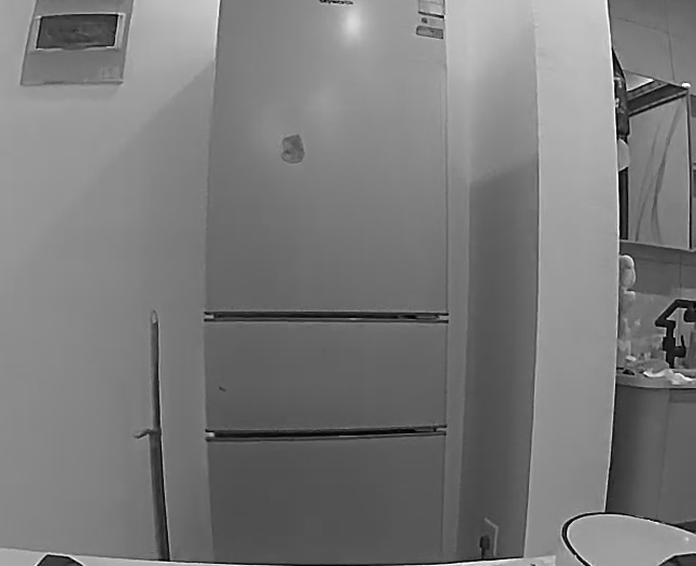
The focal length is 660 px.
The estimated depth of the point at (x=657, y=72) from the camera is 2.17 m.
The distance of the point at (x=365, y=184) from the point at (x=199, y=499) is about 0.88 m.
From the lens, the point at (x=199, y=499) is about 1.59 m away.
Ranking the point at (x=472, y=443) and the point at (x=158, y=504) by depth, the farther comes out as the point at (x=472, y=443).
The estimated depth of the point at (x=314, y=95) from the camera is 1.39 m.
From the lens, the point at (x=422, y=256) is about 1.42 m away.
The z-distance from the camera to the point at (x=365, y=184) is 1.40 m.
